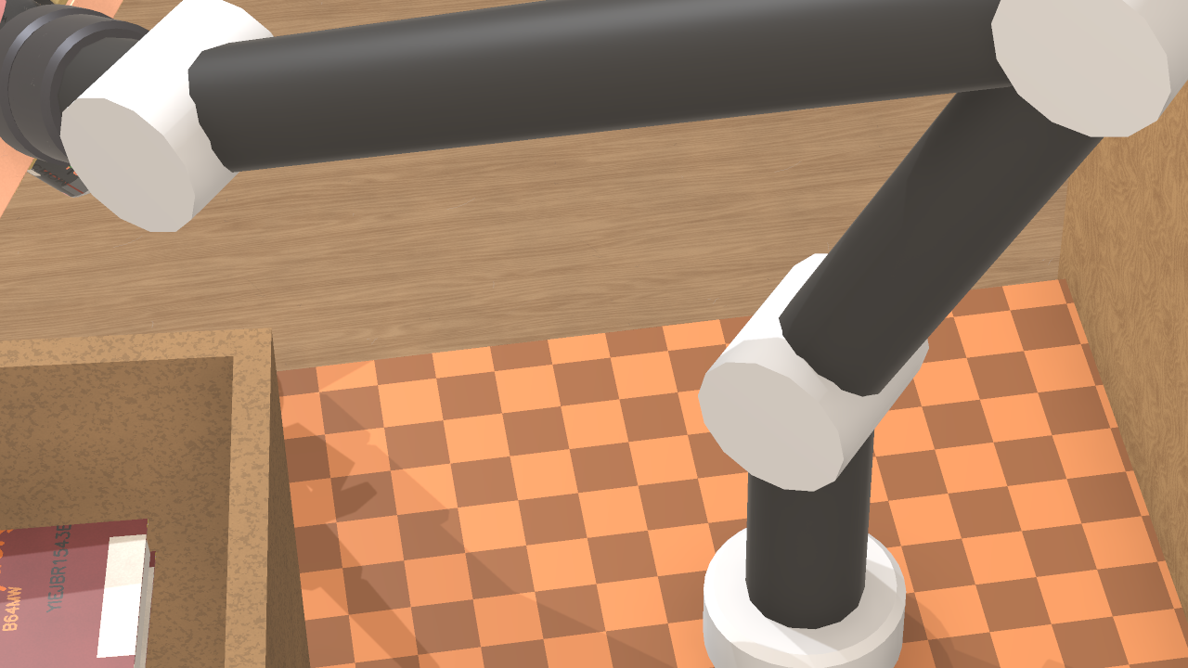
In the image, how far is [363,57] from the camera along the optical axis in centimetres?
127.5

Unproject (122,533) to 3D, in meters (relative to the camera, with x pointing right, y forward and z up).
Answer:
(-0.177, 1.303, -0.075)

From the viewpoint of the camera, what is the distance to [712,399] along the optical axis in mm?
1340

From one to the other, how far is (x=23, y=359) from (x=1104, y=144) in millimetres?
501

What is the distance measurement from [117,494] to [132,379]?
63 millimetres

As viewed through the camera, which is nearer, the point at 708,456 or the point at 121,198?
the point at 121,198

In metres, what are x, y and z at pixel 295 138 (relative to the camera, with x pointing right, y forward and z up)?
(-0.111, 1.296, 0.073)

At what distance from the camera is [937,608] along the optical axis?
4.847 ft

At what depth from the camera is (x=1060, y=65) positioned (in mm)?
1131

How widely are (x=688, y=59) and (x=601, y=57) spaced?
35mm

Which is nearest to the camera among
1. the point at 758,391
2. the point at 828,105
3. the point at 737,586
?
the point at 828,105

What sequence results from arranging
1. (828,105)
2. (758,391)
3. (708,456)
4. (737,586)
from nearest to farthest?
(828,105)
(758,391)
(737,586)
(708,456)

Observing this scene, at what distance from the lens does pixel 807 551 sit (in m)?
1.391

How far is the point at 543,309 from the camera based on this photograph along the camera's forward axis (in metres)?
2.642

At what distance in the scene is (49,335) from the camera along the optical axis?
2.630m

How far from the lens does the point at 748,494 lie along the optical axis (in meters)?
1.403

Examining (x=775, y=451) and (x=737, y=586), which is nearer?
(x=775, y=451)

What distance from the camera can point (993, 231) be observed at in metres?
1.222

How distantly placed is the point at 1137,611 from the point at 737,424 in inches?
9.26

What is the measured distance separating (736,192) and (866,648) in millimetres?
1332

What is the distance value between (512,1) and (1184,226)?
1.548 meters

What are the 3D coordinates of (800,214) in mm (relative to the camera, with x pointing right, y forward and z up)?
(161, 2712, 93)

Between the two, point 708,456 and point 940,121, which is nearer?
point 940,121
